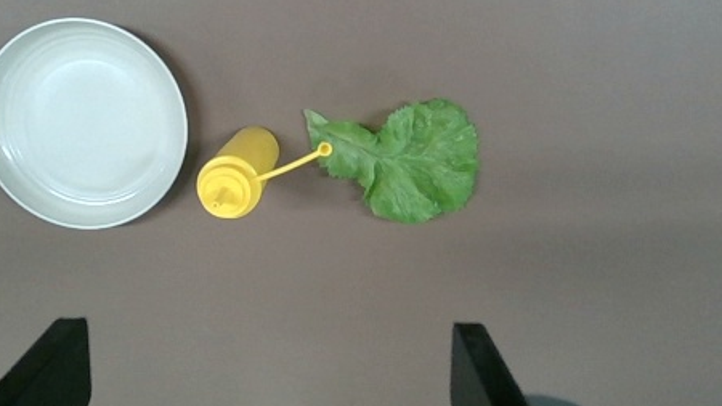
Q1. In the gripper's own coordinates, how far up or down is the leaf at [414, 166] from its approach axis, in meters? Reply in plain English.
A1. The up/down move of the end effector in its own frame that lines it up with the leaf at [414, 166] is 0.038 m down.

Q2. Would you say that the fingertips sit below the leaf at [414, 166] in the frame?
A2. Yes.

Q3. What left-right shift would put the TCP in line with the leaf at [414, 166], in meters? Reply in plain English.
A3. The horizontal offset in the image from the tool tip to the leaf at [414, 166] is 0.104 m right.

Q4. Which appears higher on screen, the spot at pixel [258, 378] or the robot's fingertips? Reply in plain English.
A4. In the image, the robot's fingertips appear higher than the spot at pixel [258, 378].

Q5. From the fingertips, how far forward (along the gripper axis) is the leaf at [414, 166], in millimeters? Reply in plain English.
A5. In the pointing direction, the distance still to close between the jaws and the leaf at [414, 166] is 407 mm.

